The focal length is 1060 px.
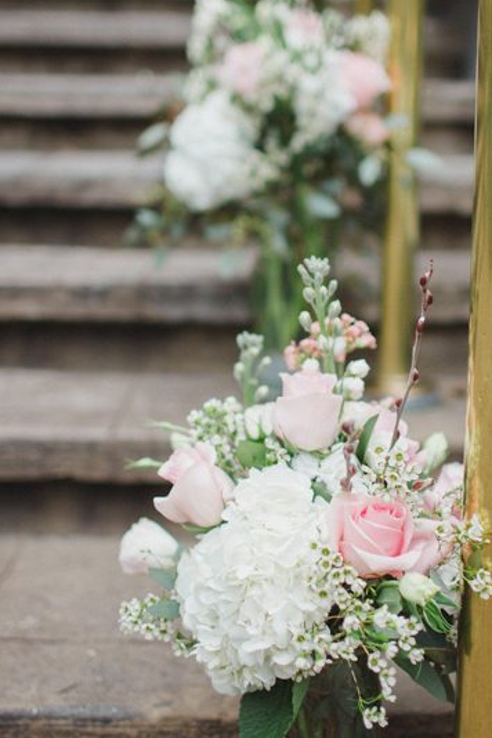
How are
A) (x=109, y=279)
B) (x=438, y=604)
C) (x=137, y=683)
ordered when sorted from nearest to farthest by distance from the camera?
(x=438, y=604) < (x=137, y=683) < (x=109, y=279)

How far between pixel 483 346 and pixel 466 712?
0.32 metres

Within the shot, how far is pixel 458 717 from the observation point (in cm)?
92

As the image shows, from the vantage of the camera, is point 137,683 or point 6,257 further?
point 6,257

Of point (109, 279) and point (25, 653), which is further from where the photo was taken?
point (109, 279)

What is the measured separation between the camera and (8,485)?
1.66 m

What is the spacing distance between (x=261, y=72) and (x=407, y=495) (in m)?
0.88

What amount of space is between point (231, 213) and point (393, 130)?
30cm

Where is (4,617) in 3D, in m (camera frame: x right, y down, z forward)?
(-0.31, 0.32, 1.39)

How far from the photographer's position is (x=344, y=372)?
1.01 metres

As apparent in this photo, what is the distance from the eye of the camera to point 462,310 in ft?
6.28

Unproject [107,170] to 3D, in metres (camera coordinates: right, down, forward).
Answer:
(-0.30, -0.43, 2.27)

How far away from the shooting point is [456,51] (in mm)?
2779

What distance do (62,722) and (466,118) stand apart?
5.81 ft

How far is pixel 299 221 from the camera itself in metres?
1.69

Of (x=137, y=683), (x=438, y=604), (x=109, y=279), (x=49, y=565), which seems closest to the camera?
(x=438, y=604)

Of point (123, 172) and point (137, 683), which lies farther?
point (123, 172)

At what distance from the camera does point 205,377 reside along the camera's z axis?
6.33 feet

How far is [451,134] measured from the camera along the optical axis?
2.50 meters

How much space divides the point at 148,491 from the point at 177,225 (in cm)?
45

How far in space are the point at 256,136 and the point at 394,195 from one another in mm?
278

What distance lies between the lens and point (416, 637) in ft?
3.10

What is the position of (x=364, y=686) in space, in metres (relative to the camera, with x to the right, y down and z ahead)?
(0.11, 0.29, 0.97)
